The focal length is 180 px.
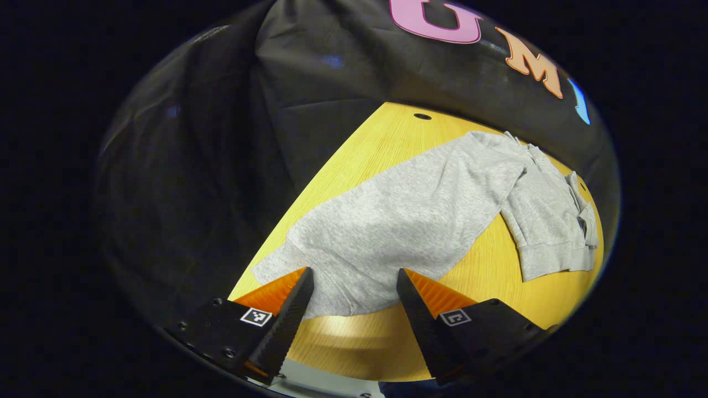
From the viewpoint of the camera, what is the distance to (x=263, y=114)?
0.442m

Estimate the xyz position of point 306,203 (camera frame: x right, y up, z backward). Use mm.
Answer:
(-63, 0, -229)

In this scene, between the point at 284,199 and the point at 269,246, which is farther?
the point at 284,199

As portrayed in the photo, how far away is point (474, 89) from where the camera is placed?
34.9 centimetres

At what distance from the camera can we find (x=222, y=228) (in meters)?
0.388

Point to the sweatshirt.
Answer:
(410,221)

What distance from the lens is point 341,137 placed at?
602 millimetres

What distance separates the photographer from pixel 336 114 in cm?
52.9

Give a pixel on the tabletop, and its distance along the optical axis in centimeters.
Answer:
(422, 116), 45.2 centimeters

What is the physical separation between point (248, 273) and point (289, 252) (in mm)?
60

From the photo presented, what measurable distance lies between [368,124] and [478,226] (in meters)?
0.365

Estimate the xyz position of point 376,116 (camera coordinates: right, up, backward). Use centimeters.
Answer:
(6.2, 27.9, -44.2)

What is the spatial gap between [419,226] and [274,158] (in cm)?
56.4

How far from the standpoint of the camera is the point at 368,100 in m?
0.501

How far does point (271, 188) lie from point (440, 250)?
0.591 metres

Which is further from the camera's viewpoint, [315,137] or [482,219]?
[315,137]

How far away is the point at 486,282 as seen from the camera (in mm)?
137

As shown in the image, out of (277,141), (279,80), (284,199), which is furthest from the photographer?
(284,199)

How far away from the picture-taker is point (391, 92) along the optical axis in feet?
1.586
